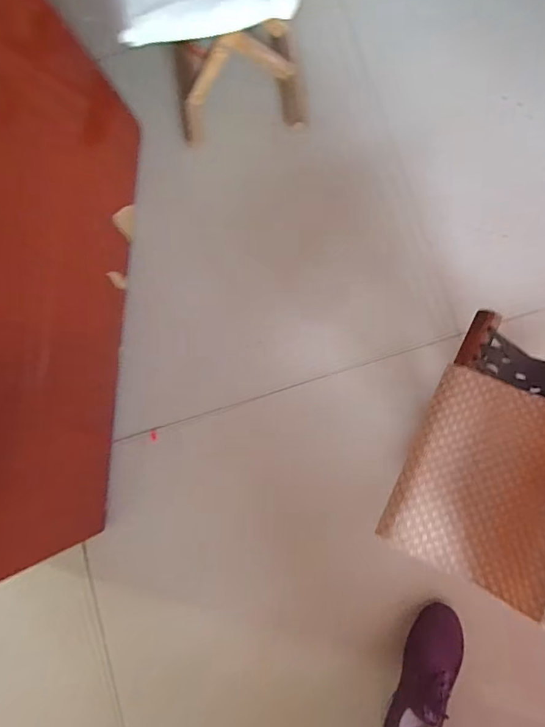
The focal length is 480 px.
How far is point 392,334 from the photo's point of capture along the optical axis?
0.826 m

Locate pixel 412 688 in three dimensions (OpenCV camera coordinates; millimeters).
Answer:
(224, 516, 763)

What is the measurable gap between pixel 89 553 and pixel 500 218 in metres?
0.970

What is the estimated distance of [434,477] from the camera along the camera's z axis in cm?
57.3

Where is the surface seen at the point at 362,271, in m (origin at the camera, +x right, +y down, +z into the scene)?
(0.163, -0.164, 0.838)

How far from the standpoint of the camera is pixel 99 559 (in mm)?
895

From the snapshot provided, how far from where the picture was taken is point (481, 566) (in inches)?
21.10

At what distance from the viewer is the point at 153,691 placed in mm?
861

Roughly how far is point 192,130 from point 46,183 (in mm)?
309

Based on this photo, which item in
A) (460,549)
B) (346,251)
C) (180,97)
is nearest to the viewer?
(460,549)

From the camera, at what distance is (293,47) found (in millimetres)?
910

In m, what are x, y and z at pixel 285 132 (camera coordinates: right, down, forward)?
(0.026, -0.434, 0.884)

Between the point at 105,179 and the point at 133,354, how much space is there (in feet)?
1.018

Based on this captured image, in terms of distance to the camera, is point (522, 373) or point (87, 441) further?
point (87, 441)

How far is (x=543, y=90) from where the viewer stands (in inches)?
33.12

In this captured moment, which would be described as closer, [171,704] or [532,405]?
[532,405]

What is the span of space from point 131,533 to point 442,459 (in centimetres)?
58.8

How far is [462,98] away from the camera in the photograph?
87.9cm

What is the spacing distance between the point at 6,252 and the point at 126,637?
679mm

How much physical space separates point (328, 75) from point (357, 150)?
0.167 meters

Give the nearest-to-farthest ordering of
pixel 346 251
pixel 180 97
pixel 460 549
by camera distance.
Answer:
1. pixel 460 549
2. pixel 346 251
3. pixel 180 97

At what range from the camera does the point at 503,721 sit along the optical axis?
31.39 inches
